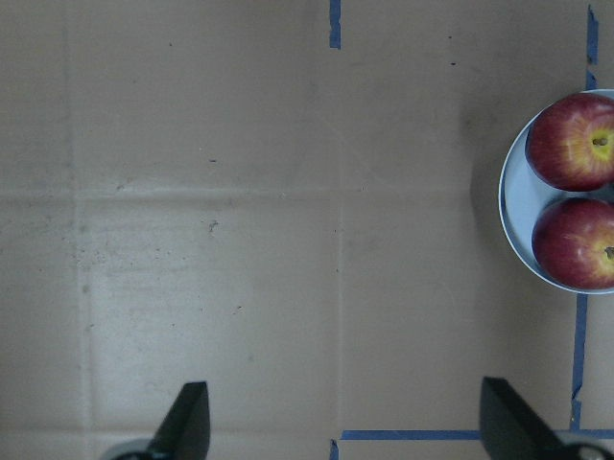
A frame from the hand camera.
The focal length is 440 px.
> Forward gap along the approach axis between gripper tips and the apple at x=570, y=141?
Around 19.1 cm forward.
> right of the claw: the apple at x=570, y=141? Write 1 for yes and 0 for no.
1
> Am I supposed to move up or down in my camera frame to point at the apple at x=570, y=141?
The gripper should go up.
